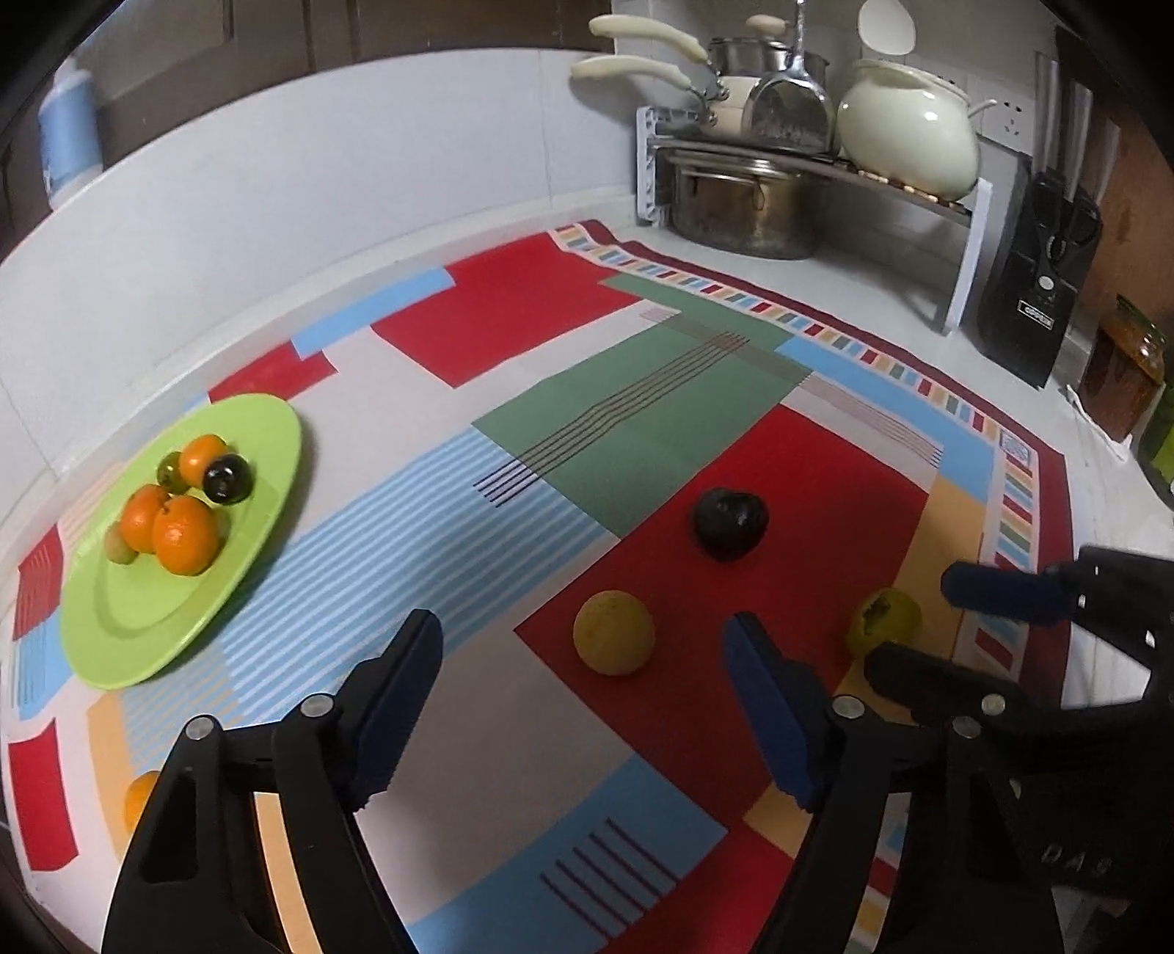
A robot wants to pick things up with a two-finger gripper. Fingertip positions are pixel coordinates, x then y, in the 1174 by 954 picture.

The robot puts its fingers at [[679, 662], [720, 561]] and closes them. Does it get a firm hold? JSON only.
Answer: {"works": false, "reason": "finger_hits_object"}

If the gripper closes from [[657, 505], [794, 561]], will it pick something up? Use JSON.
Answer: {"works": true}

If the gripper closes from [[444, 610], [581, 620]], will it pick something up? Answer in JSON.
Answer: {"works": false, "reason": "finger_hits_object"}

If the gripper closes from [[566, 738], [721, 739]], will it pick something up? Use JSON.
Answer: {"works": false, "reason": "misses"}

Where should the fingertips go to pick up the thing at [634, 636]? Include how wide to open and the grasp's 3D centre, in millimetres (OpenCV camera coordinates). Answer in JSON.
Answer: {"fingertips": [[544, 641], [686, 645]], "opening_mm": 47, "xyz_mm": [11, 47, 141]}

